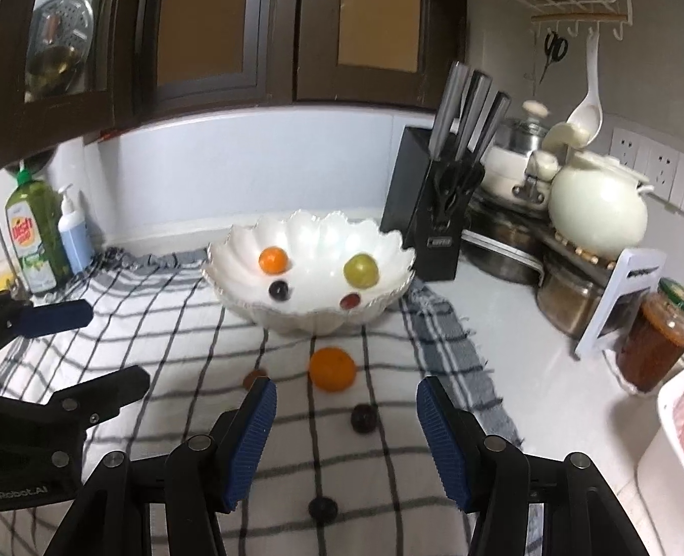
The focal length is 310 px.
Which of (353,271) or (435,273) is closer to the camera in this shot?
(353,271)

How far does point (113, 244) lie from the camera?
49.7 centimetres

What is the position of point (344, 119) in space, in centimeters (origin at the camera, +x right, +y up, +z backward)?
(0.3, 28.1, -50.1)

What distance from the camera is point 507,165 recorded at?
0.44 meters

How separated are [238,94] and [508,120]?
0.52 meters

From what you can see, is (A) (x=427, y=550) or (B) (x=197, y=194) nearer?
(A) (x=427, y=550)

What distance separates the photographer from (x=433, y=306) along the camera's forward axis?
0.42 m

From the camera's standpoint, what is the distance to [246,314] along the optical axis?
0.33m

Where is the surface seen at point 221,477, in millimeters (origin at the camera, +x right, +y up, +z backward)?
(-31, -49, -62)

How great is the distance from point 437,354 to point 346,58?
21.71 inches

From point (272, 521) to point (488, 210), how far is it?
51.5cm

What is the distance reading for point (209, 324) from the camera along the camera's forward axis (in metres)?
0.37

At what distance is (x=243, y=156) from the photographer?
19.64 inches

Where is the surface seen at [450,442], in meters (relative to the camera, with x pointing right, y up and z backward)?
(0.031, -0.046, -0.075)

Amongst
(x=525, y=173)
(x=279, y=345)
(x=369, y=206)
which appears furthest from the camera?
(x=369, y=206)

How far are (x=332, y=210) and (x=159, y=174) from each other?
336 mm

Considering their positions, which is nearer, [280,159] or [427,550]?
[427,550]

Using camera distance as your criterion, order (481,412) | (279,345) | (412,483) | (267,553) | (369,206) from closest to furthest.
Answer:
(267,553), (412,483), (481,412), (279,345), (369,206)

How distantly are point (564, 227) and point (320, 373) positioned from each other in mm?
357

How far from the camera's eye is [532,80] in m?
0.47

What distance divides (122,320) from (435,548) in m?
0.46

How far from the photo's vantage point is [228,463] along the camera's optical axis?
0.07 m

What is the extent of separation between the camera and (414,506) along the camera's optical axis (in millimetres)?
190
